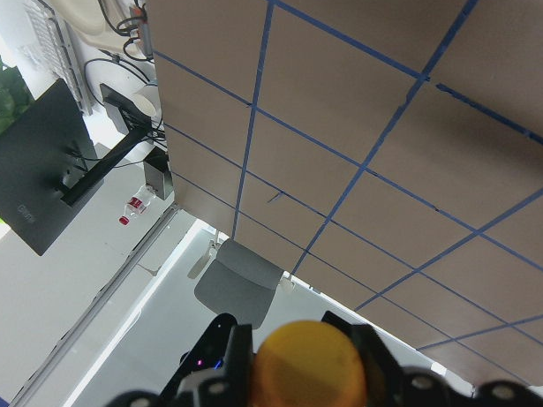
Tell me if the surface at 478,40 is beyond 100 centimeters from the camera.
(a) Yes
(b) No
b

Of the surface at 541,90 and the surface at 257,192, which lies nearer to the camera?
(a) the surface at 541,90
(b) the surface at 257,192
a

Please report the distance between the lens and the surface at 134,393.
(a) 3.0 centimeters
(b) 10.8 centimeters
(c) 5.7 centimeters
b

What's the z-distance of the surface at 466,218 from the camera?
(a) 45.8 centimeters
(b) 28.4 centimeters
(c) 74.0 centimeters
c

Depth ordering question: the surface at 361,275 in front of the surface at 382,242 relative to the camera?
(a) No
(b) Yes
a

